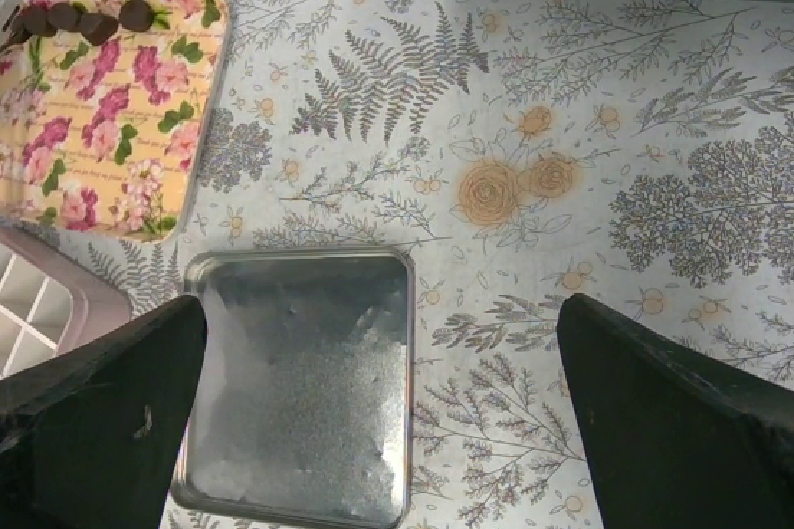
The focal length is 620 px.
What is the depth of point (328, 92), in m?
0.472
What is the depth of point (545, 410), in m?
0.372
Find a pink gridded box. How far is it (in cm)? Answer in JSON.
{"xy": [12, 305], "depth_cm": 49.2}
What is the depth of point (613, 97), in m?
0.390
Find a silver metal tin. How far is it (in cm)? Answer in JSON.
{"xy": [295, 440], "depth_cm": 43.0}
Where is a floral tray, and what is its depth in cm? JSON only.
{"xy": [79, 143], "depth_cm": 55.7}
